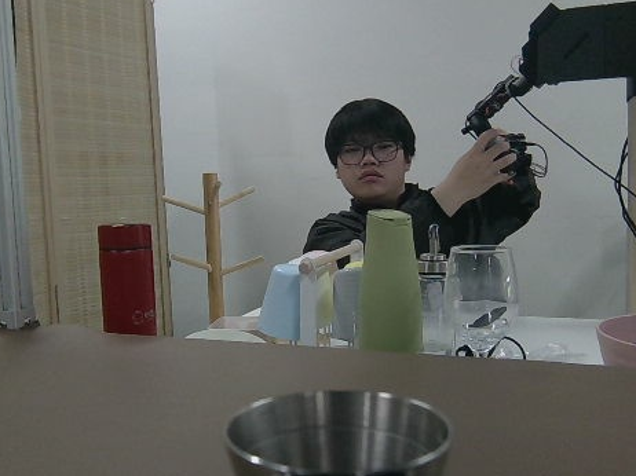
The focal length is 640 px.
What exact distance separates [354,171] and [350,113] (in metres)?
0.12

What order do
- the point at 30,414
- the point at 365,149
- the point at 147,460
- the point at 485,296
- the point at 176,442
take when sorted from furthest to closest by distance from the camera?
1. the point at 365,149
2. the point at 485,296
3. the point at 30,414
4. the point at 176,442
5. the point at 147,460

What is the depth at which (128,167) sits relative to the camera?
5.988ft

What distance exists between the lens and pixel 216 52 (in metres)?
2.69

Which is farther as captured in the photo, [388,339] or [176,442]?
[388,339]

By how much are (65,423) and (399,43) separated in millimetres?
2245

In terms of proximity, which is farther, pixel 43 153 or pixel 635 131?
pixel 43 153

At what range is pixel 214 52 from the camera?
2.70 metres

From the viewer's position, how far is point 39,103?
1572 millimetres

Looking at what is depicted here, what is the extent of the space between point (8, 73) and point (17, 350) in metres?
0.31

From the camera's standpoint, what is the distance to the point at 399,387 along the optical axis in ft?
1.69

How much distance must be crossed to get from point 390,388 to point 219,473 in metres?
0.18

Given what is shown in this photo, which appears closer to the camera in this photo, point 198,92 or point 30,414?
point 30,414

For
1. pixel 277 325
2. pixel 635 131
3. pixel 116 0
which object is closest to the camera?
pixel 277 325

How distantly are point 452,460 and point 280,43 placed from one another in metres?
2.42

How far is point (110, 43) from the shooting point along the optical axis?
1.77 meters

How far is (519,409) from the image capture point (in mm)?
458

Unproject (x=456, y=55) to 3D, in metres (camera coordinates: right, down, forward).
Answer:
(0.513, -0.677, 2.402)

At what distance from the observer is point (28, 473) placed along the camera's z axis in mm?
373

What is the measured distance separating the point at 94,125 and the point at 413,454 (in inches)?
68.12

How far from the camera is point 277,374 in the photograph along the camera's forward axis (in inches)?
21.90

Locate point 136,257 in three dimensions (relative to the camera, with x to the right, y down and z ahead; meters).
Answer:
(-0.217, 0.024, 0.765)

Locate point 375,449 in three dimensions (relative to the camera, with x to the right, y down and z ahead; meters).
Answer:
(0.013, 0.050, 0.150)
